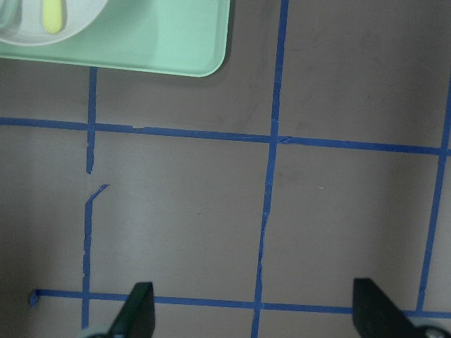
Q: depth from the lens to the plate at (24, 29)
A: Approx. 417 mm
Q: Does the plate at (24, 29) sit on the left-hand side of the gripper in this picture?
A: Yep
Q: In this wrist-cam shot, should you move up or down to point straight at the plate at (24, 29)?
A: Up
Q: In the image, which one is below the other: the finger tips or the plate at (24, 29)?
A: The finger tips
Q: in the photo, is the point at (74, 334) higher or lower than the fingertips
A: Lower
